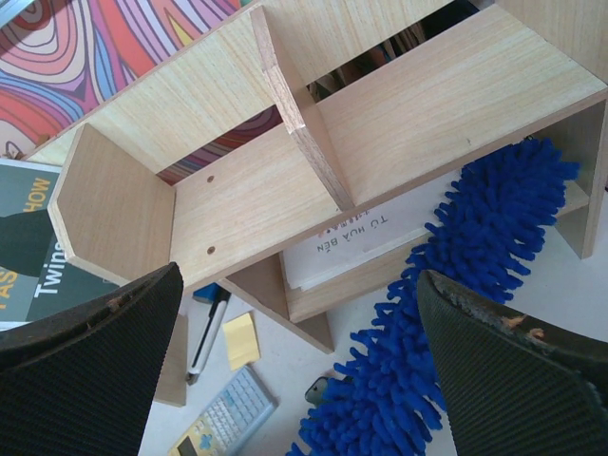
L/R offset from the fingertips to the bookshelf near [484, 85] - 0.140m to the right.
jaw tips to the calculator near [241, 408] forward along the gripper's pointing direction - 0.058m.
the blue fluffy duster near [378, 410] distance from fingertips - 0.180m.
the calculator near [241, 408] horizontal side vs hand - Left.
gripper advance to level with the bookshelf near [484, 85] - 0.191m.
